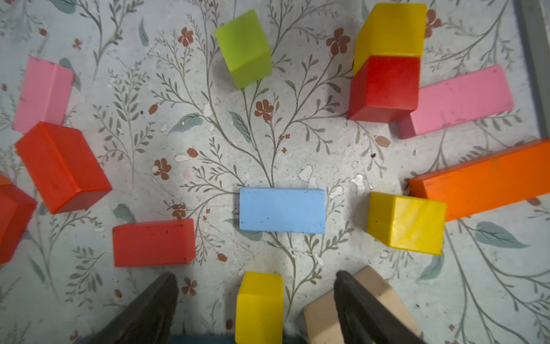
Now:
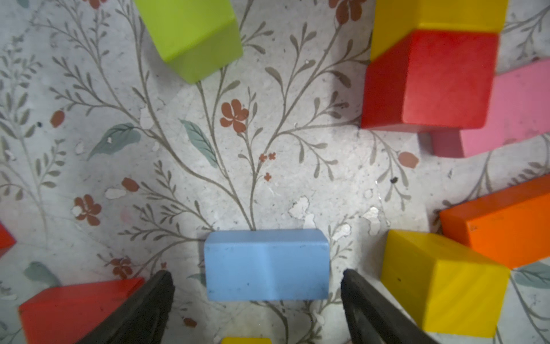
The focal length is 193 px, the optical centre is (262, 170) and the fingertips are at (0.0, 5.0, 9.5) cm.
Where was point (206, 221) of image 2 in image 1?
[240, 180]
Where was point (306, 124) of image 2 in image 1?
[311, 116]
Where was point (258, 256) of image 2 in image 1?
[276, 198]
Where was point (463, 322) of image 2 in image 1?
[417, 241]
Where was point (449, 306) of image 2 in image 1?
[406, 228]
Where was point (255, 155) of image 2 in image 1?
[276, 135]
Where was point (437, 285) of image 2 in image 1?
[396, 212]
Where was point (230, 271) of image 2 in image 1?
[256, 208]
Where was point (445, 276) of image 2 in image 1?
[402, 206]
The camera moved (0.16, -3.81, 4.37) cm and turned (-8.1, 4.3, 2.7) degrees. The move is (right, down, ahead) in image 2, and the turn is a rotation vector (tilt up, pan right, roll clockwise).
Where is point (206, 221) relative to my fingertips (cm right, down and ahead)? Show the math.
Match in image 1: (240, 180)
Lens distortion: small
Without the rotation = (240, 180) rotated by (8.1, -4.3, -2.7) degrees = (225, 154)
Disparity in y = 154 - 221 = -67 px
Pixels from centre = 154 - 170 = -16 px
Depth = (focal length · move down - pixels from centre · move ahead) / disparity = (193 · (-3.81) - (-16) · 4.37) / (-67) = (-735.33 - (-69.92)) / (-67) = -665.41 / (-67) = 9.9 cm
Right of the camera = (x - centre x) · depth / focal length = (206 - 262) · 9.9 / 193 = -2.9 cm
Down from the camera = (y - centre y) · depth / focal length = (221 - 170) · 9.9 / 193 = 2.6 cm
From the fingertips = (right, down, depth) - fingertips = (-2.9, 2.6, 9.9) - (0.0, 5.0, 9.5) = (-2.9, -2.4, 0.4) cm
Between the fingers? no
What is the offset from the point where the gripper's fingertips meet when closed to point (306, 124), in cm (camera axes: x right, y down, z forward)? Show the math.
Match in image 1: (311, 116)
Lens distortion: small, but non-square pixels can throw off triangulation
Depth by eye ≈ 9.4 cm
Right of the camera ≈ 2.2 cm
Down from the camera ≈ -2.1 cm
From the fingertips = (right, down, depth) - fingertips = (2.2, -2.1, 9.4) - (0.0, 5.0, 9.5) = (2.2, -7.1, -0.1) cm
Between the fingers? no
